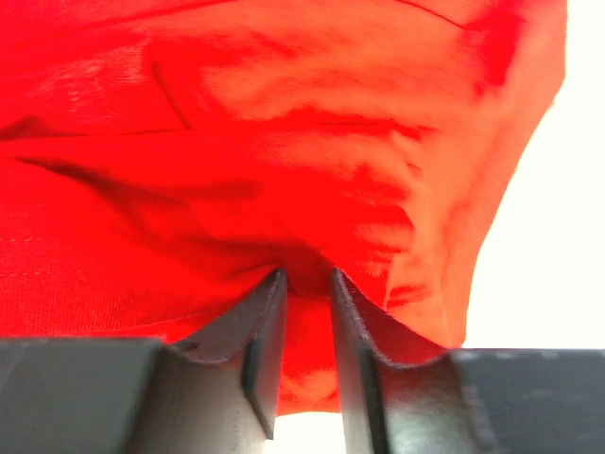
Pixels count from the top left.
**In this image, is the cloth at (x=285, y=113) over 3 inches away from the camera? Yes or no?**
yes

**Checking: how far is point (x=383, y=224) from my camera right now? Give it in inches. Round it.**
5

**Say how far the cloth at (x=285, y=113) is from point (x=29, y=295). Give it in inches. Round it.**
4

**Quick one: depth of point (x=29, y=295)? Give it in inches. Round it.**
4

**Please tell me the depth of point (x=149, y=43) as seen from the camera. Give it in inches. Round it.**
4

**Say the depth of point (x=442, y=59). Give it in inches. Round it.**
6

**Between point (x=302, y=186) and point (x=367, y=388), which is nearer the lens?**
point (x=367, y=388)

**How far off is point (x=230, y=184) from whoever took this picture? Give it in inches. Round it.**
5

